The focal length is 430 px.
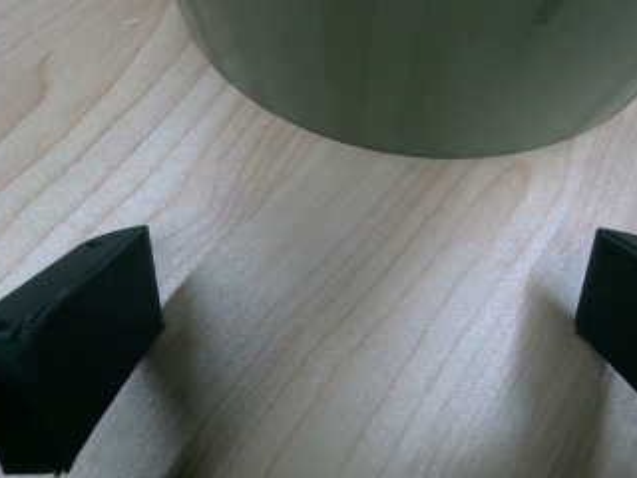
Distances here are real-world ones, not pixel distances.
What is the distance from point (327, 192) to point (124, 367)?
0.197 ft

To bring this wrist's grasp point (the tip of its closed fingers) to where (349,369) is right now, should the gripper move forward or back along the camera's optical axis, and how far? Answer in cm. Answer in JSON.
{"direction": "back", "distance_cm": 2.0}

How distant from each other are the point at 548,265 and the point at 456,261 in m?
0.022

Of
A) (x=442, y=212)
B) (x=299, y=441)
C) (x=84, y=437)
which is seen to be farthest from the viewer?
(x=442, y=212)

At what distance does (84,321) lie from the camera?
6.4 centimetres

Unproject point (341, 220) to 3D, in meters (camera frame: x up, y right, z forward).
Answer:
(0.005, 0.006, 0.106)

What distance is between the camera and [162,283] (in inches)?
3.97

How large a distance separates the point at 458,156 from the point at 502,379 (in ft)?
0.182

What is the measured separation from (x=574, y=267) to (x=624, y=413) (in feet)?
0.105

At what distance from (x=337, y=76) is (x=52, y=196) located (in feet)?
0.255

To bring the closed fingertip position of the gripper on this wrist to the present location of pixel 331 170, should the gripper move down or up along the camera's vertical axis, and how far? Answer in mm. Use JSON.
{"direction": "up", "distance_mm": 20}

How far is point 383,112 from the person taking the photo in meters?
0.099

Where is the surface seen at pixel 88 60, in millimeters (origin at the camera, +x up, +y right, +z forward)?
(53, -68, 130)

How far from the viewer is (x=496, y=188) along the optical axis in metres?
0.108

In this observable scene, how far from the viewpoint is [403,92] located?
9.1 centimetres

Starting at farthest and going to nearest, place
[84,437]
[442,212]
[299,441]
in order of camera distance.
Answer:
[442,212] > [299,441] > [84,437]

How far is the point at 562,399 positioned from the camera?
0.087 m

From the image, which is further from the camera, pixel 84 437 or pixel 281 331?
pixel 281 331

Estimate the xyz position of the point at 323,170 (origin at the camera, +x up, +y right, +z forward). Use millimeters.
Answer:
(18, 1, 112)

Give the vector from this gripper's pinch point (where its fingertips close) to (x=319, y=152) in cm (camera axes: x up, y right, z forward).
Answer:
(2.5, -1.3, 0.3)

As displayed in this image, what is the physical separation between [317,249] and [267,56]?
4.6 centimetres

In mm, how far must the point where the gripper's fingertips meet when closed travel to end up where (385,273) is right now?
13

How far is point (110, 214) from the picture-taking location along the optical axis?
4.28 inches

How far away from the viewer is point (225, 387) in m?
0.091

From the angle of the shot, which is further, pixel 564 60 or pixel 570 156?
pixel 570 156

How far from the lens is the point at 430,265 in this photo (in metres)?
0.100

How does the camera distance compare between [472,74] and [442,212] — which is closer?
[472,74]
